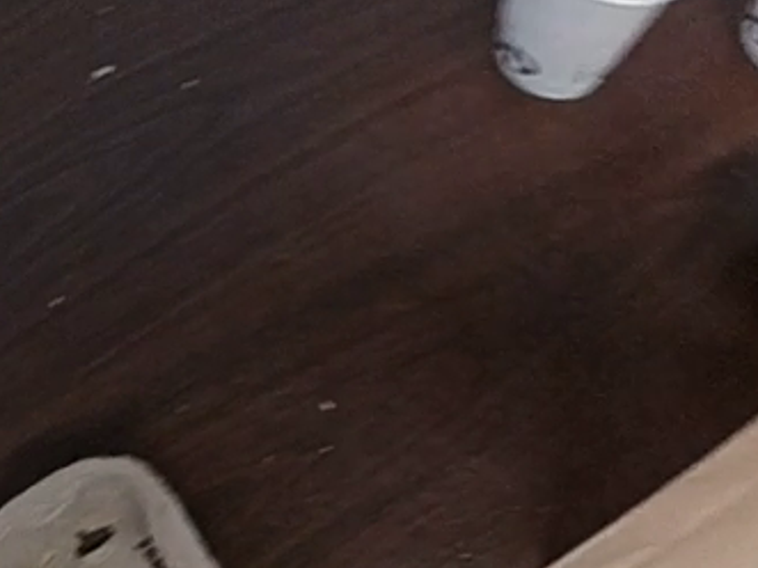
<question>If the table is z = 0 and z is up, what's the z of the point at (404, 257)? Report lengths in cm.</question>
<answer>about 0cm</answer>
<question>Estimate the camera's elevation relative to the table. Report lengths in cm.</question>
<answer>about 37cm</answer>
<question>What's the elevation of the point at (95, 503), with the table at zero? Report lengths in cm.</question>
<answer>about 3cm</answer>
